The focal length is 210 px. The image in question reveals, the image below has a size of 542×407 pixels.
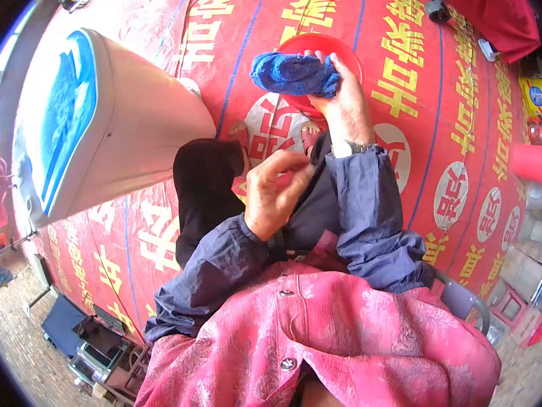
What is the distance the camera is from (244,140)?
870 millimetres

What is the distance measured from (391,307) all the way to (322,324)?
0.064 m

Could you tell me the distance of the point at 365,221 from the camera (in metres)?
0.239

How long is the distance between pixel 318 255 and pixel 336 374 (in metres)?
0.258

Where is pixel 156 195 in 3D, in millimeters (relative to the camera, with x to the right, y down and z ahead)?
(-616, -42, 1004)

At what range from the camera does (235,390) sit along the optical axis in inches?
4.82

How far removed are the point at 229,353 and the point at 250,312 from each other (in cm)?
5.3

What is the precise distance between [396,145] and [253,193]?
0.889m

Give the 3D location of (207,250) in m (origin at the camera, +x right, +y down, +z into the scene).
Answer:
(-0.082, 0.061, 0.258)

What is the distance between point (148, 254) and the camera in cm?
110.2

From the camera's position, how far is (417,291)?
18.3 cm

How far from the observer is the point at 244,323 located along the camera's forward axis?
0.183m

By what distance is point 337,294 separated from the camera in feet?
0.595

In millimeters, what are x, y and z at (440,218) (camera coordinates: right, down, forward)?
(954, 83, 895)

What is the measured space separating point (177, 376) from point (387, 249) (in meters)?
0.295

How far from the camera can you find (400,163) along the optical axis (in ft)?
2.796

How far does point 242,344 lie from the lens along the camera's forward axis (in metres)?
0.162
